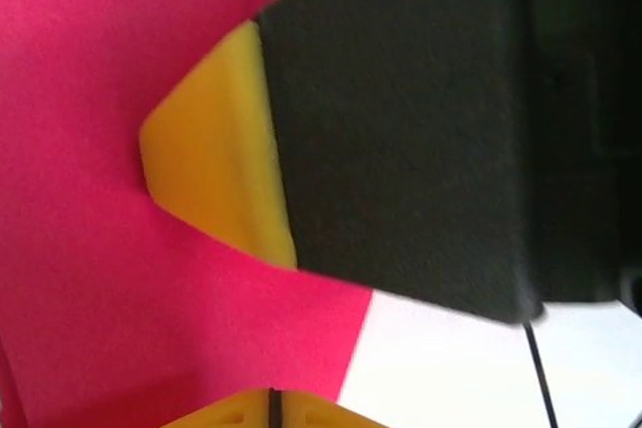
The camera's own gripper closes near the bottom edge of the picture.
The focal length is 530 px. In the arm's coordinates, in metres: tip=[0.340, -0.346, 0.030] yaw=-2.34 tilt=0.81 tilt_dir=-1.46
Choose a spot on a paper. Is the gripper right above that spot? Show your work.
Paper: at (109, 59)
Spot straight below the gripper: (221, 398)
Gap right in the image ≈ -0.027 m
Gap up in the image ≈ 0.067 m
Image right, in the arm's axes = (cos(yaw), sin(yaw)) = (cos(-2.34), sin(-2.34)) = (-0.696, -0.718)
Image up, in the arm's axes = (-sin(yaw), cos(yaw)) = (0.718, -0.696)
Move = gap right * image right + gap up * image up = -0.027 * (-0.696, -0.718) + 0.067 * (0.718, -0.696) = (0.067, -0.027) m
Goal = tip + move = (0.340, -0.346) + (0.067, -0.027) = (0.407, -0.373) m
Length of the move = sqrt(0.067^2 + (-0.027)^2) = 0.072 m
Lined up (within 0.02 m)? 0.072 >= 0.02, so no
